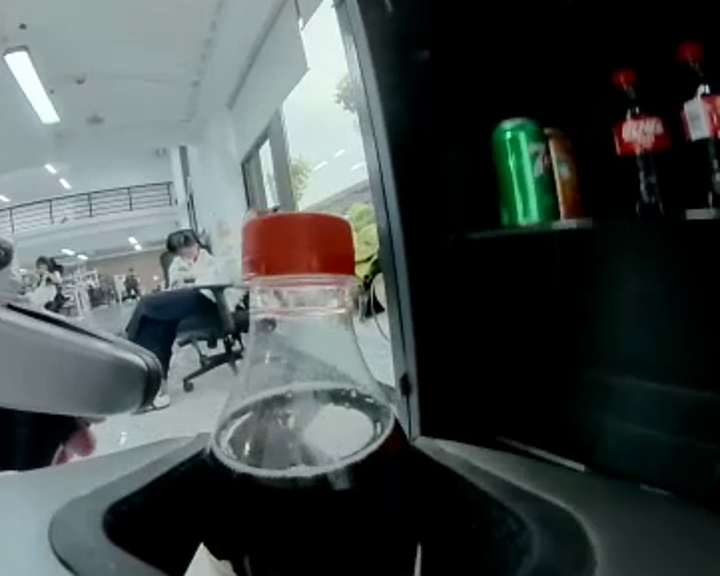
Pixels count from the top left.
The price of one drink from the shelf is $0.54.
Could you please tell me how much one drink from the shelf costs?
It costs $0.54.
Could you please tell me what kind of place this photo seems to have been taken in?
A bright, open indoor workspace
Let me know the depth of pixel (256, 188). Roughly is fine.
2.9 m
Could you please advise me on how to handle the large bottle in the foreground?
Please grip it firmly around the body and keep it upright without shaking it, as the dark drink may be fizzy.
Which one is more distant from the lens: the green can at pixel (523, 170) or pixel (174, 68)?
pixel (174, 68)
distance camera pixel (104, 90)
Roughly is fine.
2.1 m
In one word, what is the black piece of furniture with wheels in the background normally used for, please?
Sitting
